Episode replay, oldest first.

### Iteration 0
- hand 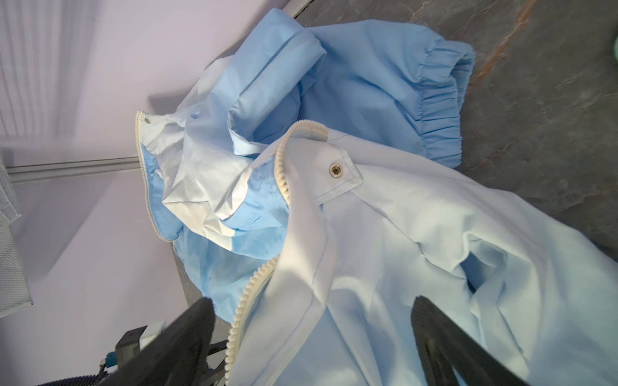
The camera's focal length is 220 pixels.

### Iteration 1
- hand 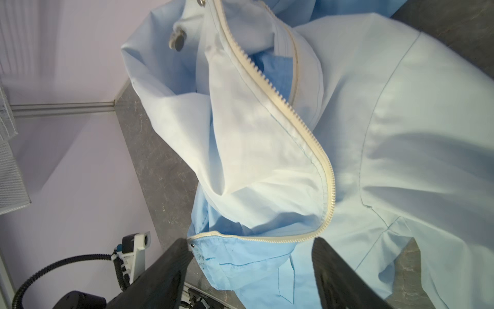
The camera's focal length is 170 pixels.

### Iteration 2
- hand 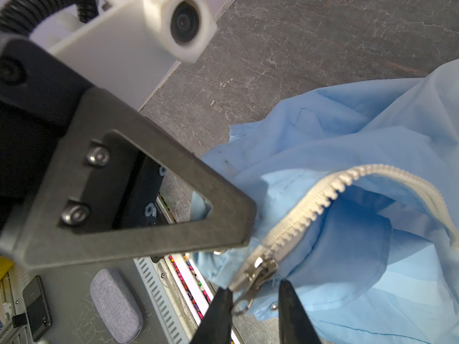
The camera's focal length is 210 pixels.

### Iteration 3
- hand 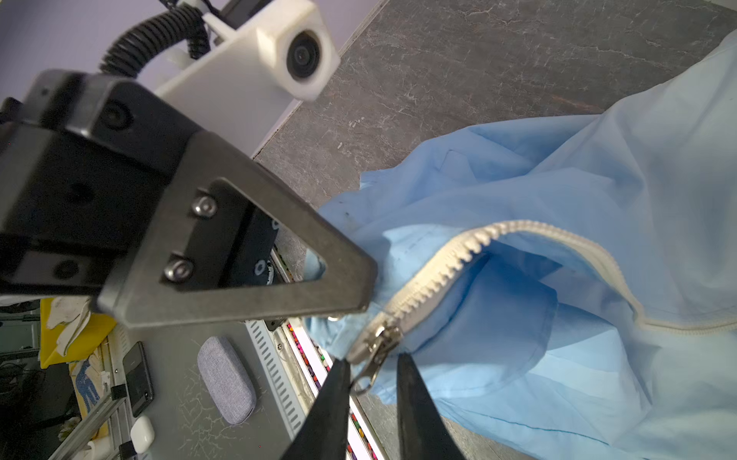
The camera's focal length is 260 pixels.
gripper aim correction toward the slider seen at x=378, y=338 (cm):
right: 0; up: 2
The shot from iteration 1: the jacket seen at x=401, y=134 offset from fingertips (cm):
right: 15; up: 2; forward: 9
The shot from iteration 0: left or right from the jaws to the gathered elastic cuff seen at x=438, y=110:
right
